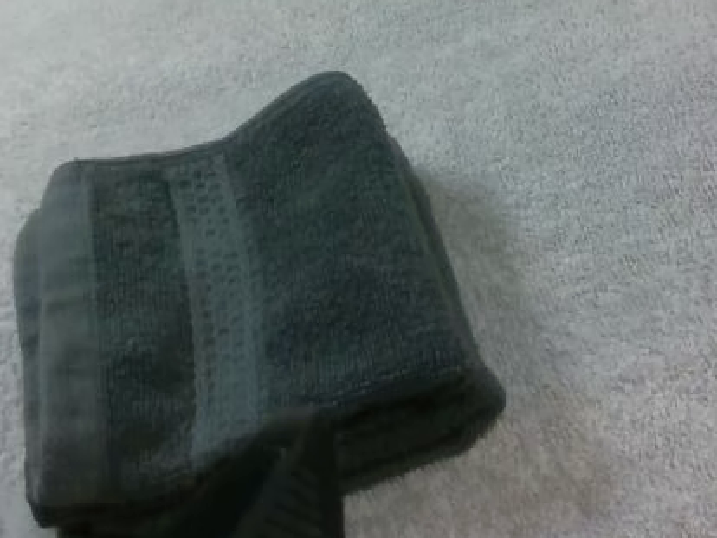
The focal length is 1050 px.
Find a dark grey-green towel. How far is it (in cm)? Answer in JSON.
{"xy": [246, 277], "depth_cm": 34.5}
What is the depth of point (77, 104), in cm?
48.8
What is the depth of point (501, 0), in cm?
48.9
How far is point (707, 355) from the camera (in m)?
0.35
